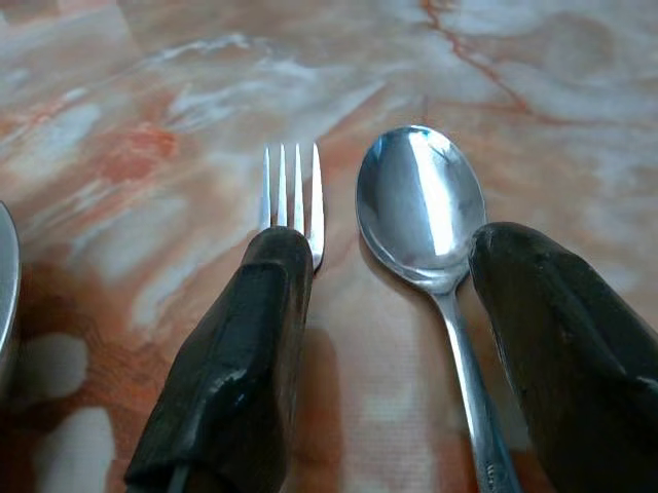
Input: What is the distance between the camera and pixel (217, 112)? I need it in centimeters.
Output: 20.9 cm.
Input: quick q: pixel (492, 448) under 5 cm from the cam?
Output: No.
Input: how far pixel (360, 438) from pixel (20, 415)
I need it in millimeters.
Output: 97 mm.
